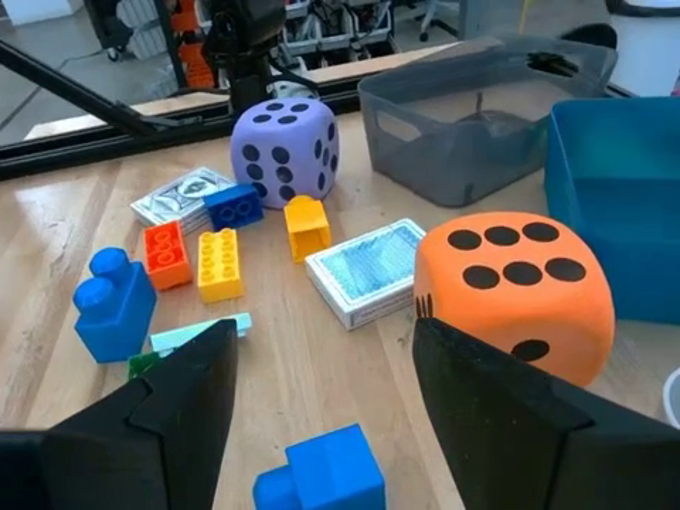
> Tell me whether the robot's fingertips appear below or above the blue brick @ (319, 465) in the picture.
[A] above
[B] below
A
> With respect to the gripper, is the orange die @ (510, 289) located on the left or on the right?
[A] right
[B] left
A
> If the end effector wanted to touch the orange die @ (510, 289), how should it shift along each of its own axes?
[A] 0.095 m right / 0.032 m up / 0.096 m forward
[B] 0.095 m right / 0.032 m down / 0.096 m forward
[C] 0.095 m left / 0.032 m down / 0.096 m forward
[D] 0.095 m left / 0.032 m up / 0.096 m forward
B
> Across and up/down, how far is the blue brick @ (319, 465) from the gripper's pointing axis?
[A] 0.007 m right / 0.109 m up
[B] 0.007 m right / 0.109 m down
B
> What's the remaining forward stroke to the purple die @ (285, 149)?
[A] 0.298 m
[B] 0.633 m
A
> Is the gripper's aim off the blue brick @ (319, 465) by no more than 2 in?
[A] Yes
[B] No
B
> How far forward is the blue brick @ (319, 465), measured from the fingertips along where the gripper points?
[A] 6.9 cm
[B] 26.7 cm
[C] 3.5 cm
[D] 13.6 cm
A
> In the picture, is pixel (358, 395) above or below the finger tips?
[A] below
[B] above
A
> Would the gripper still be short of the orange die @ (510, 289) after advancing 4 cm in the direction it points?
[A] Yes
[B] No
A
